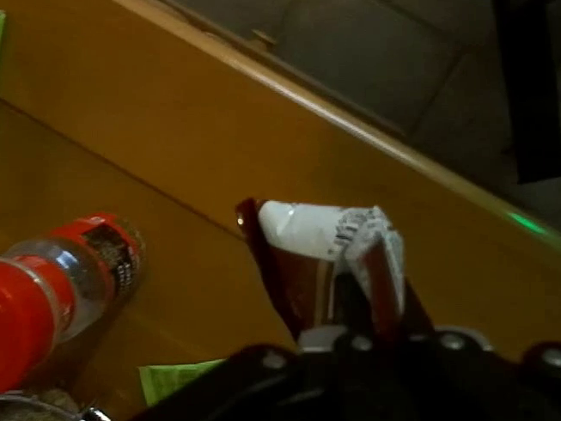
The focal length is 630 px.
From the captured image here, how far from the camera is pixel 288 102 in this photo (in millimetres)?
343

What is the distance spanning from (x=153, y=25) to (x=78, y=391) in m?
0.228

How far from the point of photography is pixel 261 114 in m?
0.346

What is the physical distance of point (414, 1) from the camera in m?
1.175

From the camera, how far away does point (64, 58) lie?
14.09 inches

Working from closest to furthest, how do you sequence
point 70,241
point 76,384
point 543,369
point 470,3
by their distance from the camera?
point 543,369 < point 70,241 < point 76,384 < point 470,3

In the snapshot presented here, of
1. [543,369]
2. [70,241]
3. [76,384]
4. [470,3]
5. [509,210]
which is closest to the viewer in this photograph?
[543,369]

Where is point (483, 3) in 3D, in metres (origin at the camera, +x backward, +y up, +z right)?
(-1.154, 0.368, 0.361)

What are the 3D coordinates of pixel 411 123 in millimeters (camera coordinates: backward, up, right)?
(-1199, 163, 246)

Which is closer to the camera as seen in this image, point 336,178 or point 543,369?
point 543,369

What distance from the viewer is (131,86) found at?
355mm

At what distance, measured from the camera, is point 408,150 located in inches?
13.53

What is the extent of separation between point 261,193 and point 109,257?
0.090 m

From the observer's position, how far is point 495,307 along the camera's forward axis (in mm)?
343

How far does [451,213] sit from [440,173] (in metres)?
0.022

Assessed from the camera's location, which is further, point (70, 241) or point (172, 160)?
point (172, 160)

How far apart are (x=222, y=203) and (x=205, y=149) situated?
0.031 meters

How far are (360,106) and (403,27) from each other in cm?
16.0

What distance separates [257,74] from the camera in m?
0.344

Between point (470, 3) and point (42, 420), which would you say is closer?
point (42, 420)

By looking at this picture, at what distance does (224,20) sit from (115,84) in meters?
0.922

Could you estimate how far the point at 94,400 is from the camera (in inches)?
15.36

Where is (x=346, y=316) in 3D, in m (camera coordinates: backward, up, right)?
(-0.148, -0.025, 0.015)
